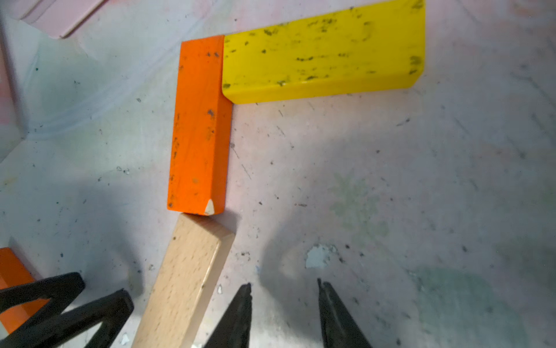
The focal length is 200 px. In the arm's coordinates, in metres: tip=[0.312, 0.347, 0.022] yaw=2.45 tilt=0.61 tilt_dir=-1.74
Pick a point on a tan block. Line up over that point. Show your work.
Tan block: at (186, 280)
Going straight down, the gripper lands at: (286, 285)
Error right in the image ~ -0.052 m
Error up in the image ~ 0.000 m
Image right, in the arm's axes = (cos(yaw), sin(yaw)) = (cos(2.45), sin(2.45)) = (-0.770, 0.638)
Image up, in the arm's axes = (-sin(yaw), cos(yaw)) = (-0.638, -0.770)
Move = error right * image right + error up * image up = -0.052 * (-0.770, 0.638) + 0.000 * (-0.638, -0.770) = (0.040, -0.033) m
Goal = tip + move = (0.312, 0.347) + (0.040, -0.033) = (0.352, 0.314) m
Distance to move = sqrt(0.040**2 + (-0.033)**2) = 0.052 m
Already lined up (within 0.02 m)? 0.052 >= 0.02, so no
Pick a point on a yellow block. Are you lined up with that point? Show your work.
Yellow block: at (322, 51)
Going straight down, the gripper lands at: (286, 285)
Error right in the image ~ 0.020 m
Error up in the image ~ 0.103 m
Image right, in the arm's axes = (cos(yaw), sin(yaw)) = (cos(2.45), sin(2.45)) = (-0.770, 0.638)
Image up, in the arm's axes = (-sin(yaw), cos(yaw)) = (-0.638, -0.770)
Move = error right * image right + error up * image up = 0.020 * (-0.770, 0.638) + 0.103 * (-0.638, -0.770) = (-0.081, -0.067) m
Goal = tip + move = (0.312, 0.347) + (-0.081, -0.067) = (0.231, 0.280) m
Distance to move = sqrt((-0.081)**2 + (-0.067)**2) = 0.105 m
Lined up (within 0.02 m)? 0.105 >= 0.02, so no
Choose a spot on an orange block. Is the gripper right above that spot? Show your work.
Orange block: at (198, 126)
Going straight down, the gripper lands at: (286, 285)
Error right in the image ~ -0.045 m
Error up in the image ~ 0.077 m
Image right, in the arm's axes = (cos(yaw), sin(yaw)) = (cos(2.45), sin(2.45)) = (-0.770, 0.638)
Image up, in the arm's axes = (-sin(yaw), cos(yaw)) = (-0.638, -0.770)
Move = error right * image right + error up * image up = -0.045 * (-0.770, 0.638) + 0.077 * (-0.638, -0.770) = (-0.014, -0.088) m
Goal = tip + move = (0.312, 0.347) + (-0.014, -0.088) = (0.298, 0.259) m
Distance to move = sqrt((-0.014)**2 + (-0.088)**2) = 0.089 m
Lined up (within 0.02 m)? 0.089 >= 0.02, so no
